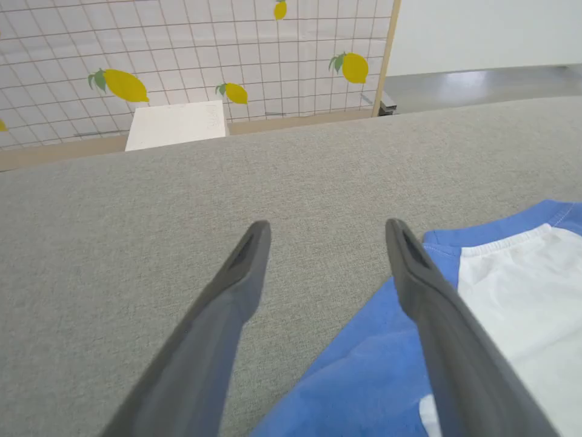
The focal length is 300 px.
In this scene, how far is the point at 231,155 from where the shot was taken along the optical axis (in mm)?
329

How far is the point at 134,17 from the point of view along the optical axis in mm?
623

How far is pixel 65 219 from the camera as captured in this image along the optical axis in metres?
0.276

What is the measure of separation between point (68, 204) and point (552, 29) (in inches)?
62.20

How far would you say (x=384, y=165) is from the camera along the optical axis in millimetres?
308

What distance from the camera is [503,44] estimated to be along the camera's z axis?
3.319ft

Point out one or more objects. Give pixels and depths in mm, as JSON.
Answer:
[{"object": "white box", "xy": [177, 124], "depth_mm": 737}, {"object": "lemon-print grid panel", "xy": [174, 48], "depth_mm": 684}]

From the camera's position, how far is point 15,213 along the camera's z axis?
0.935ft

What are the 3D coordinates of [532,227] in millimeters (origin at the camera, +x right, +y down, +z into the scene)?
(219, 9, 248)

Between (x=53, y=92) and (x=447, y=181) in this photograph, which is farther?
(x=53, y=92)

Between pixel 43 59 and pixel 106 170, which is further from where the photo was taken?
pixel 43 59

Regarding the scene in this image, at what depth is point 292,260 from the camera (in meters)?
0.237

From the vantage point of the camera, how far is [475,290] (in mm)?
215

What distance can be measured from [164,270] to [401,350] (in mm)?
180

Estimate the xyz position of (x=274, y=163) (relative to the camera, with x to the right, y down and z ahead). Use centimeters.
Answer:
(-1.7, -5.9, 31.6)

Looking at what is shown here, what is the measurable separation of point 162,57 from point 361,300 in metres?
0.735

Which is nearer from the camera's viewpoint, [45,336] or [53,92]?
[45,336]

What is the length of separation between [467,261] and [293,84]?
0.713 m
